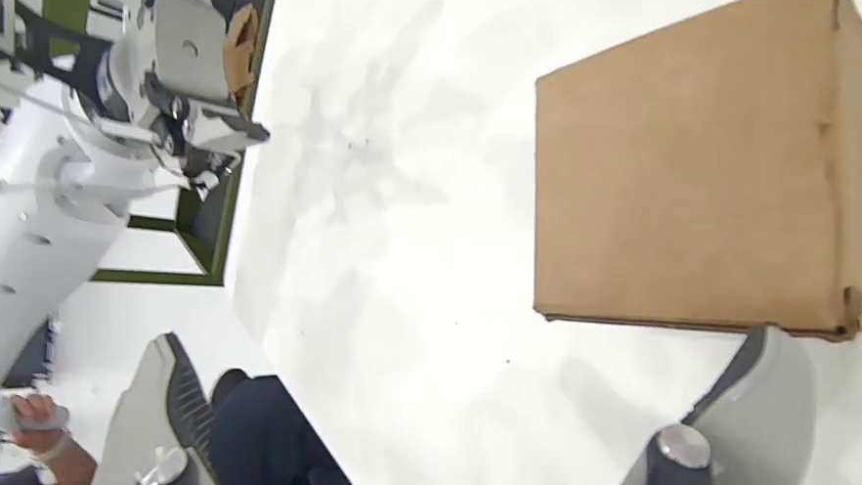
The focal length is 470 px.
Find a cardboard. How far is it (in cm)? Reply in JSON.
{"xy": [712, 183], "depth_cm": 11.8}
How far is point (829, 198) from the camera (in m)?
0.101
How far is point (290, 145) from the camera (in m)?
0.456
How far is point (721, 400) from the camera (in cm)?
7.7
